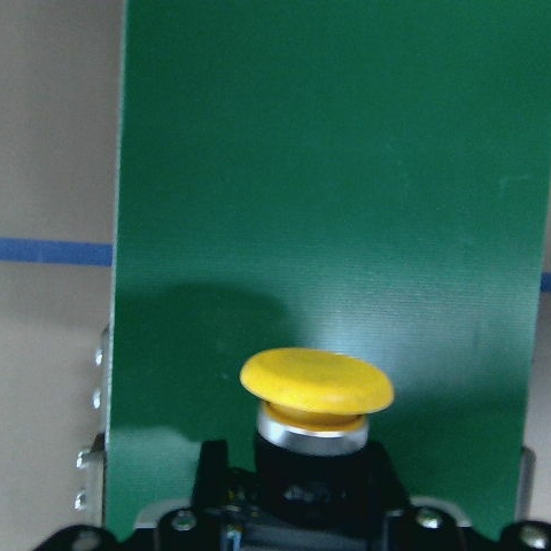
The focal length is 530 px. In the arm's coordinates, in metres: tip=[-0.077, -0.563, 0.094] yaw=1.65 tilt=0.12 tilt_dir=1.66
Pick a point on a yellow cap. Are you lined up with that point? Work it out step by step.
Yellow cap: at (317, 389)
Where the gripper would land: (296, 468)
Offset right in the picture ≈ 0.001 m
Offset up in the picture ≈ 0.032 m
Picture right, in the arm's axes = (cos(yaw), sin(yaw)) = (cos(1.65), sin(1.65)) = (-0.079, 0.997)
Picture up, in the arm's axes = (-sin(yaw), cos(yaw)) = (-0.997, -0.079)
Move = offset right × picture right + offset up × picture up = 0.001 × (-0.079, 0.997) + 0.032 × (-0.997, -0.079) = (-0.032, -0.002) m
Target = tip + move = (-0.077, -0.563) + (-0.032, -0.002) = (-0.109, -0.565) m
Distance to move = √((-0.032)² + (-0.002)²) = 0.032 m
Lined up (within 0.02 m)? 0.032 ≥ 0.02, so no
